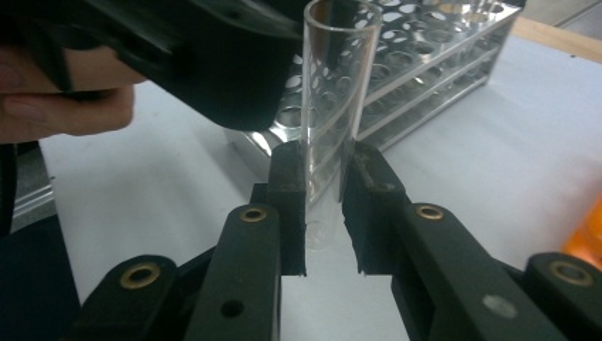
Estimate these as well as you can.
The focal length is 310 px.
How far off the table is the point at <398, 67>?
2.9in.
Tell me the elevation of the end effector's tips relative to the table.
4.0in.
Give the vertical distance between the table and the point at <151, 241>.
0.0in.
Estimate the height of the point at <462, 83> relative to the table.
0.7in.
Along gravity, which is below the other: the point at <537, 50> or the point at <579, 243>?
The point at <537, 50>.
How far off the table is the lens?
7.6in.
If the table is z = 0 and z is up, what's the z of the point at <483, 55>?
1.6in.
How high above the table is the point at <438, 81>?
1.7in.
